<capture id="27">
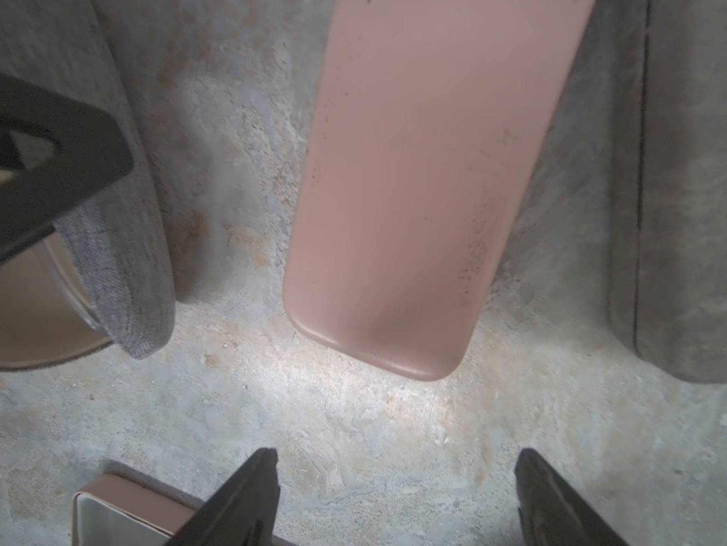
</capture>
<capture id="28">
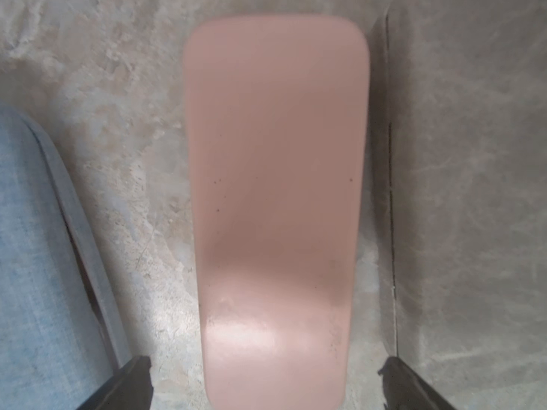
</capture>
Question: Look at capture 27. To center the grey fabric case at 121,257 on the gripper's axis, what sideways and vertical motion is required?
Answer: The planar move that aligns the end effector with the grey fabric case at 121,257 is 9.1 cm to the left and 4.8 cm up.

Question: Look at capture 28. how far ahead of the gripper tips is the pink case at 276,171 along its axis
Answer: The approach depth from the fingertips to the pink case at 276,171 is about 3.4 cm.

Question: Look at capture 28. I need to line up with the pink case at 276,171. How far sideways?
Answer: Measured left/right from the fingertips, the pink case at 276,171 sits 0.3 cm to the right.

